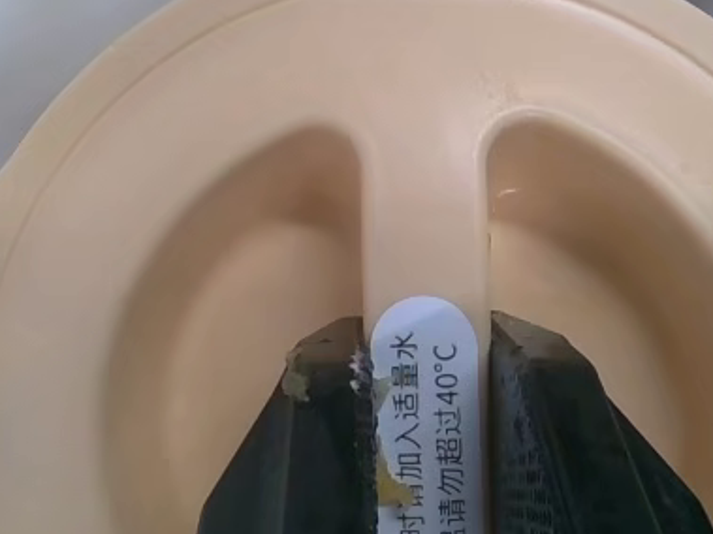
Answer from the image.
Operator: Which has more distance from the camera: the tilted lid near <653, 316> or point <431, 497>?
Robot: The tilted lid near <653, 316>.
Operator: How far apart are the tilted lid near <653, 316> and point <550, 386> in real space, point to point (mm)?
Robot: Just about 42 mm.
Operator: Please report the distance between the lens and point <46, 130>. Answer in mm.
Robot: The depth is 106 mm.
Operator: Along the viewing direction, how far away is point <181, 360> (mm)?
Robot: Roughly 113 mm from the viewpoint.
